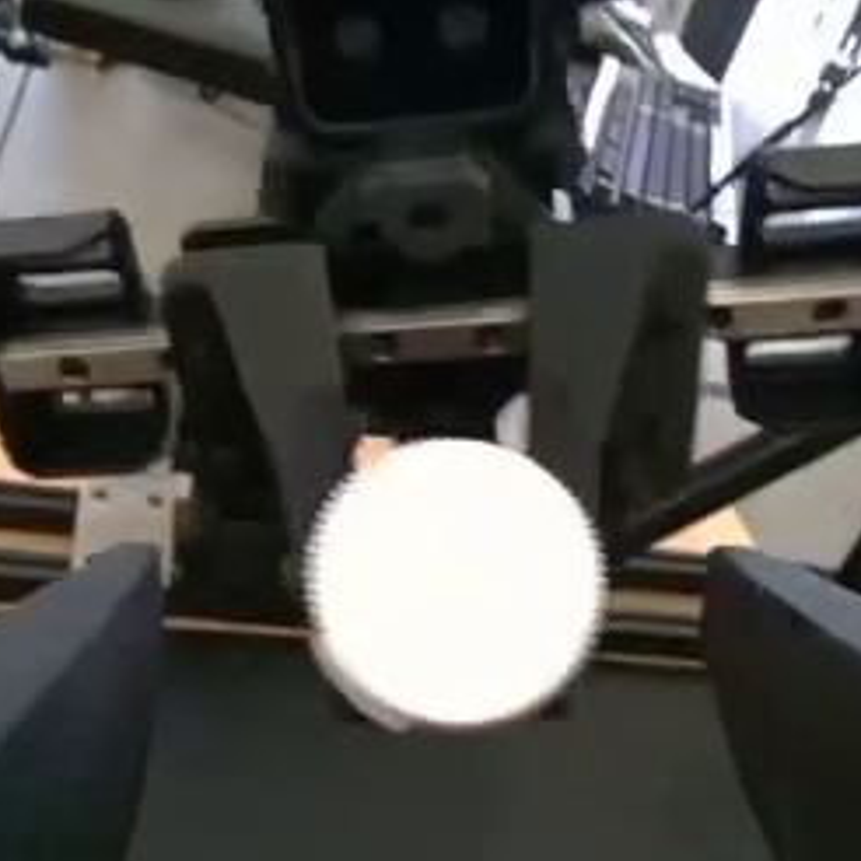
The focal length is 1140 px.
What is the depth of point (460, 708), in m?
0.090
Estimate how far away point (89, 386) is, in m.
0.235
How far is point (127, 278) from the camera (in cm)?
22.6
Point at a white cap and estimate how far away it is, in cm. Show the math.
Position in the image: (449, 551)
Endpoints: (310, 590), (603, 577)
Apparent size = sqrt((603 - 310)^2 + (590 - 577)^2) = 293 px
Actual size: about 2.5 cm
Distance = focal length * actual size / apparent size = 1140 * 2.5 / 293 = 9.7 cm
